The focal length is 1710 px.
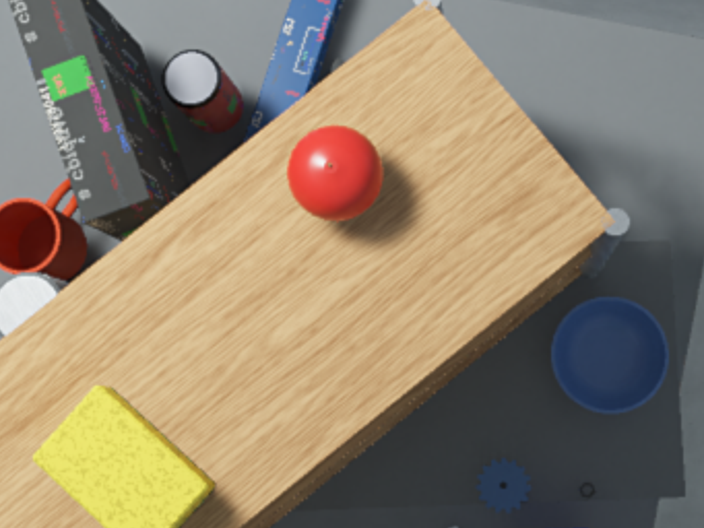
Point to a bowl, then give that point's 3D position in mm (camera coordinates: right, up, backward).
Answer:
(610,355), at (235, -84, -1560)

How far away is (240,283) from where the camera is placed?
48.66 inches

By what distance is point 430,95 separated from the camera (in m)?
1.237

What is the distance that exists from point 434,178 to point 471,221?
0.041m

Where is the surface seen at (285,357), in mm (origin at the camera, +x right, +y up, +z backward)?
(-47, -67, -1228)

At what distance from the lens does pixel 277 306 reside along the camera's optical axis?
123.2cm

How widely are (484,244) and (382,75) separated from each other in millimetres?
144

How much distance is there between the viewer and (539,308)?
1.573 m

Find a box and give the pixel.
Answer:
(100, 106)

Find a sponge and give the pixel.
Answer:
(124, 471)

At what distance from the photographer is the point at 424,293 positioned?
4.015ft

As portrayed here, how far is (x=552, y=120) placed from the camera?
159.0 cm

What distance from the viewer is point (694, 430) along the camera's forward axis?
214.7 centimetres

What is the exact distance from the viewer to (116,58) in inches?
56.55

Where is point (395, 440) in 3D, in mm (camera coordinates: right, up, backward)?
(40, -162, -1574)
